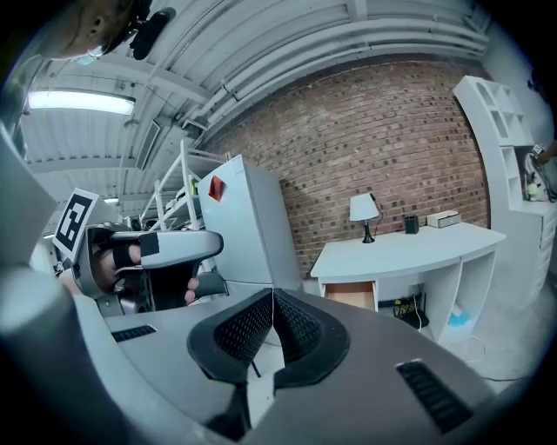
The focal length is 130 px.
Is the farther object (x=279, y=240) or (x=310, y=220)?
(x=310, y=220)

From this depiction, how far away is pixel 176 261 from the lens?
99 mm

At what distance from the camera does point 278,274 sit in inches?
35.58

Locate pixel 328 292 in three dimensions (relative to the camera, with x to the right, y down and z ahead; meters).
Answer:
(0.329, 0.442, 0.764)

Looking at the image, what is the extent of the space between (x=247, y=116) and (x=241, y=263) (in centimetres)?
165.8

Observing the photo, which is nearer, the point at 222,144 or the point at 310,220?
the point at 310,220

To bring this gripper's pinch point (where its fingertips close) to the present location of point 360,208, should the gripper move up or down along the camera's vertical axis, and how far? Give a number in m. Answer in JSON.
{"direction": "up", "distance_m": 0.165}

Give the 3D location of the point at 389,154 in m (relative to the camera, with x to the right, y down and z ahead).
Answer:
(0.933, -0.583, 0.827)

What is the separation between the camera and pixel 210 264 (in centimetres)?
102.5

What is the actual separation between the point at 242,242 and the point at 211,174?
0.551 meters

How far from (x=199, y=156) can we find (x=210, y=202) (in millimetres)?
688

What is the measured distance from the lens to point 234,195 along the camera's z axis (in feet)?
2.639

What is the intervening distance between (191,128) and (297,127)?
1.511 m

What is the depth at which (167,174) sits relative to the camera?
114.6 cm

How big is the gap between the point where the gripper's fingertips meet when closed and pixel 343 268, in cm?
67.0

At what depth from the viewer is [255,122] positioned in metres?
1.301

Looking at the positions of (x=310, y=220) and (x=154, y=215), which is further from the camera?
(x=154, y=215)

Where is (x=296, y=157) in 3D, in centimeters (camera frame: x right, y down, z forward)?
(18.2, -64.0, 118.4)

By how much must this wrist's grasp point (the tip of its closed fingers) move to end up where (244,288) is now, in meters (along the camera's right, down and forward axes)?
(-0.228, 0.414, 0.783)

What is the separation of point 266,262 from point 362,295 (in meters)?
0.621

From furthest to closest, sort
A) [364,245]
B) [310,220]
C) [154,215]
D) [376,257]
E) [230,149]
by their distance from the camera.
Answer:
[154,215] > [230,149] > [310,220] > [364,245] > [376,257]

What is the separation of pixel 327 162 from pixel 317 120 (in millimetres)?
435

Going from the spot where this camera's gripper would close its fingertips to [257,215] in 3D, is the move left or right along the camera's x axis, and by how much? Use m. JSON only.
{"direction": "left", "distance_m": 0.117}

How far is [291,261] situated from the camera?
3.749ft

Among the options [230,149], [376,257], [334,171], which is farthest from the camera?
[230,149]

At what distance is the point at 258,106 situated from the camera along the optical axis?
1252 millimetres

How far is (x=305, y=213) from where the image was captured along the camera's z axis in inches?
48.69
